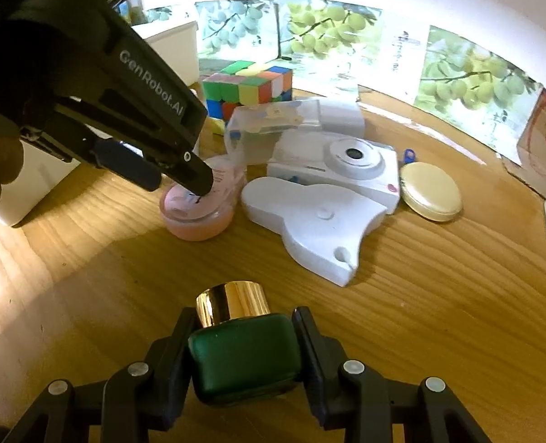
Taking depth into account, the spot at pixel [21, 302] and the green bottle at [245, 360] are 179 mm apart.
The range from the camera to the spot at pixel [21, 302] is 133 mm.
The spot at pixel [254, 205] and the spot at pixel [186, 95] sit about 89 mm from each other.
